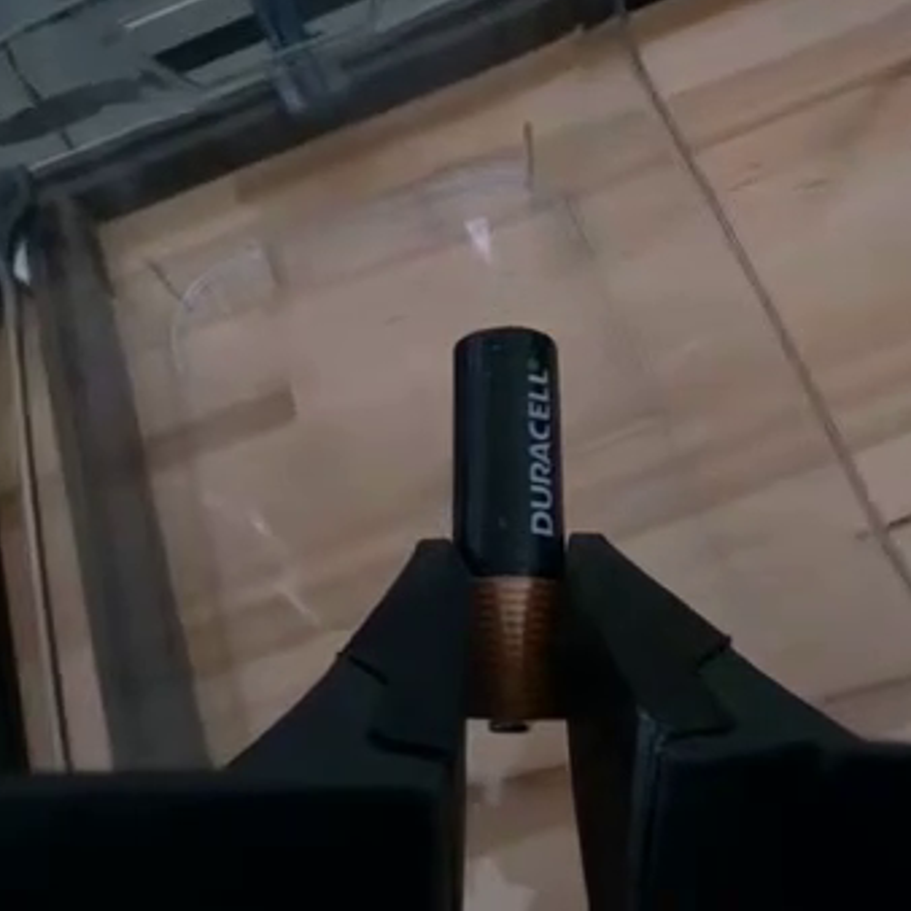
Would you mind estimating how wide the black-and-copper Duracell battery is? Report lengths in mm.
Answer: 13 millimeters
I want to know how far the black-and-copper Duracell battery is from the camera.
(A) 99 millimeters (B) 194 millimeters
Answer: A
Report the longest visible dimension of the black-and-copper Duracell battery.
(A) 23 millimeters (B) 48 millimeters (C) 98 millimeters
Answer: B
